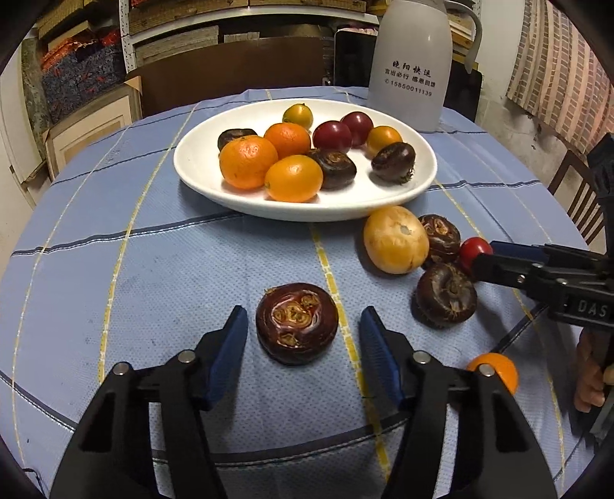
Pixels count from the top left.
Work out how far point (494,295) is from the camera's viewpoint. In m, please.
approximately 0.136m

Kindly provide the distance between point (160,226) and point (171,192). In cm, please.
approximately 4.8cm

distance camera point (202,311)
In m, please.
approximately 0.127m

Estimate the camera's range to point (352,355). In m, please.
approximately 0.115m

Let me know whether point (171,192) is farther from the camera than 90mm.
yes

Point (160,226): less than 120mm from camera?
no

